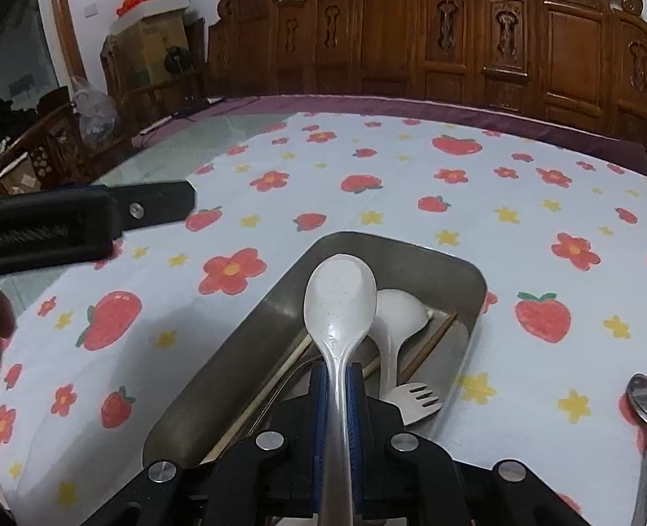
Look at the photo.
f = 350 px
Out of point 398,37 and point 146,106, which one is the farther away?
Point 146,106
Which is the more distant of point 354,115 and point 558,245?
Point 354,115
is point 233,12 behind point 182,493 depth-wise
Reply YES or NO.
YES
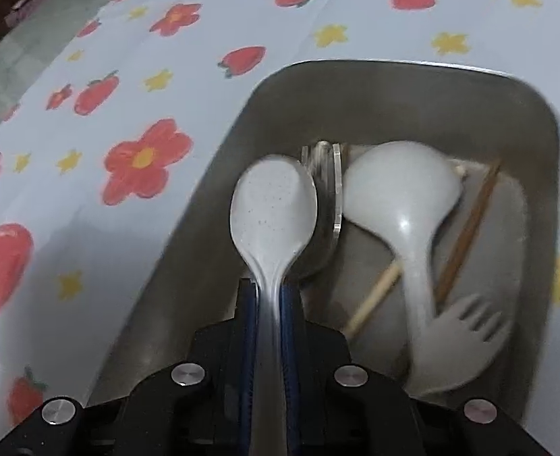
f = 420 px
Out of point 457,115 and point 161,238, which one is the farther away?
Point 161,238
